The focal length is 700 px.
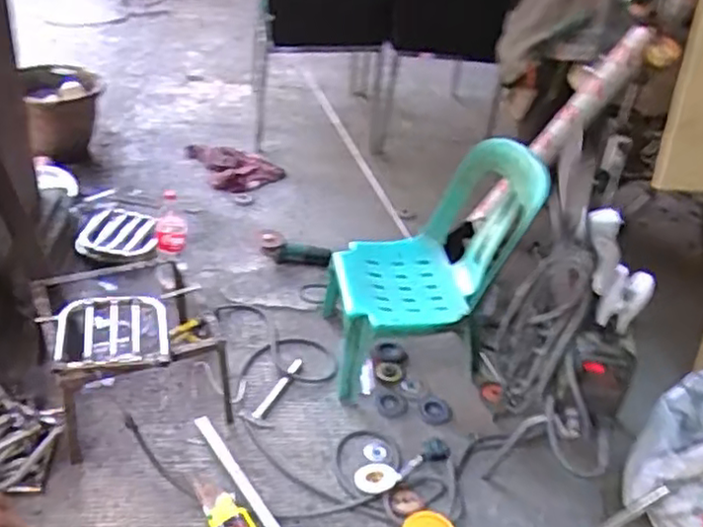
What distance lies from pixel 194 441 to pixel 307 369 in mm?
390

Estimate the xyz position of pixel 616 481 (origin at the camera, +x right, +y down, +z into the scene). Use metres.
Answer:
(0.629, 0.517, 1.670)

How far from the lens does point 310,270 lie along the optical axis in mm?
2332

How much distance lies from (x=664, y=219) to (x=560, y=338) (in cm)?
125.0

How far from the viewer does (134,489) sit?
1631 mm

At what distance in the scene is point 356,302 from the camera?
6.413 ft

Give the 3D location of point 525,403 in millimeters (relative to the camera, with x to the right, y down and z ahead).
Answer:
(422, 339, 1706)

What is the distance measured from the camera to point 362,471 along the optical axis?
173.3 cm

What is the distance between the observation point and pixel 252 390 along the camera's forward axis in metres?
1.92

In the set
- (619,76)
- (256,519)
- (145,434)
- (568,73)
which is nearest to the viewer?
(256,519)

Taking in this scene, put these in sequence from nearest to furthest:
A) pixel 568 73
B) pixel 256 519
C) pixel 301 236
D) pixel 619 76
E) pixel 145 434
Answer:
pixel 256 519 < pixel 145 434 < pixel 619 76 < pixel 568 73 < pixel 301 236

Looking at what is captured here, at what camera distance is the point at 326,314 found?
7.154 ft

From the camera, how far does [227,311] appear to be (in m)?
2.17

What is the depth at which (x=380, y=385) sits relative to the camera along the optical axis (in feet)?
6.46

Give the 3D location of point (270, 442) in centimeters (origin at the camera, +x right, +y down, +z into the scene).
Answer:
(-20.7, 45.5, 178.8)

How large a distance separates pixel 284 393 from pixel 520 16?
1.46 m

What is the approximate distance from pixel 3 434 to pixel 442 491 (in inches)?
41.26

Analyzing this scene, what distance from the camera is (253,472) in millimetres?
1729

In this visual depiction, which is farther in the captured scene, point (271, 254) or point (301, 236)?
point (301, 236)

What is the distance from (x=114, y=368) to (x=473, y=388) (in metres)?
1.01

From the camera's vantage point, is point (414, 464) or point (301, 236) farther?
point (301, 236)

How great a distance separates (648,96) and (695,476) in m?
1.00

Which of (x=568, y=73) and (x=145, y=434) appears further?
(x=568, y=73)
